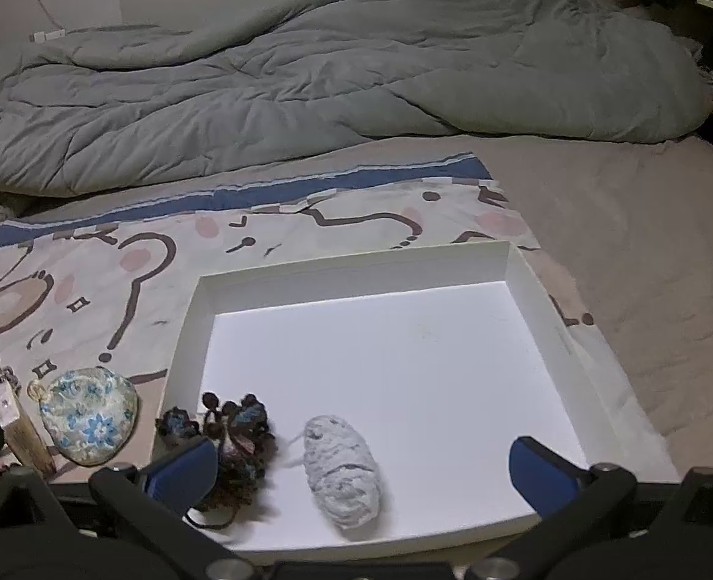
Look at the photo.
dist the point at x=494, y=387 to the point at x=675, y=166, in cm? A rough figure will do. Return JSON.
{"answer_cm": 70}

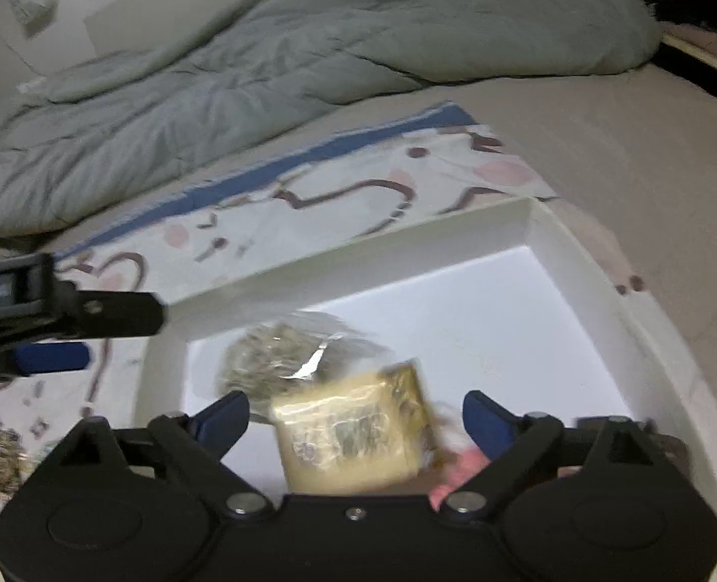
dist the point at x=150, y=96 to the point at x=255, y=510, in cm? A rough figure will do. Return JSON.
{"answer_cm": 81}

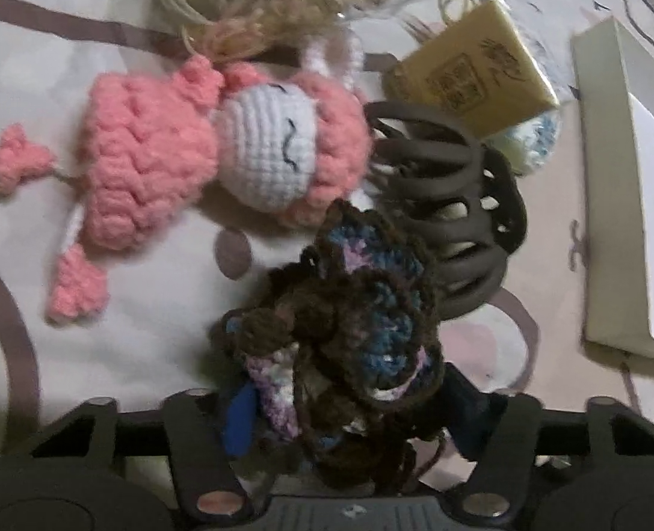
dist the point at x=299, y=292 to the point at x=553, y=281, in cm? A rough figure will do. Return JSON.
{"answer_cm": 19}

